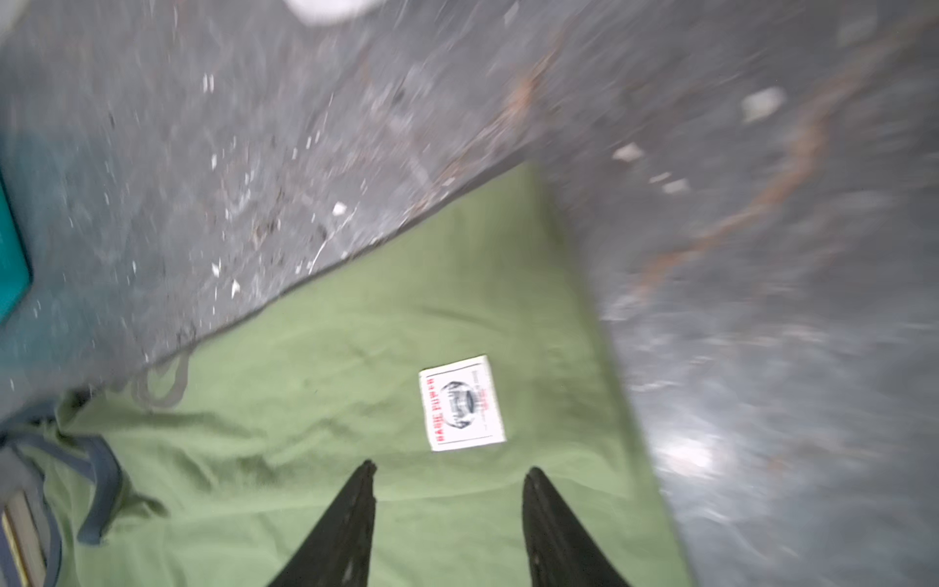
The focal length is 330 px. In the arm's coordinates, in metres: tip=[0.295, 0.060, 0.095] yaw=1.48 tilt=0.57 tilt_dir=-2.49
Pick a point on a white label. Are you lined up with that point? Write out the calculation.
White label: pixel (458, 390)
Where the gripper would land: (511, 387)
Offset right in the picture: about -0.030 m
Offset up in the picture: about -0.005 m
Picture right, in the arm's axes = (cos(yaw), sin(yaw)) = (cos(1.48), sin(1.48)) = (0.091, 0.996)
Picture up, in the arm's axes = (-sin(yaw), cos(yaw)) = (-0.996, 0.091)
Move = offset right * picture right + offset up * picture up = -0.030 * (0.091, 0.996) + (-0.005) * (-0.996, 0.091) = (0.002, -0.030) m
New position = tip + move = (0.295, 0.060) + (0.002, -0.030) = (0.297, 0.030) m
Length of the move = sqrt(0.002^2 + (-0.030)^2) = 0.030 m
Lined up (within 0.02 m)? 0.030 >= 0.02, so no
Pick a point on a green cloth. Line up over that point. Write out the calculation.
Green cloth: pixel (301, 400)
Where the gripper would land: (511, 387)
Offset right in the picture: about -0.142 m
Offset up in the picture: about -0.025 m
Picture right, in the arm's axes = (cos(yaw), sin(yaw)) = (cos(1.48), sin(1.48)) = (0.091, 0.996)
Picture up, in the arm's axes = (-sin(yaw), cos(yaw)) = (-0.996, 0.091)
Move = offset right * picture right + offset up * picture up = -0.142 * (0.091, 0.996) + (-0.025) * (-0.996, 0.091) = (0.012, -0.144) m
New position = tip + move = (0.295, 0.060) + (0.012, -0.144) = (0.307, -0.084) m
Length of the move = sqrt(0.012^2 + (-0.144)^2) = 0.144 m
Already lined up (within 0.02 m)? 0.144 >= 0.02, so no
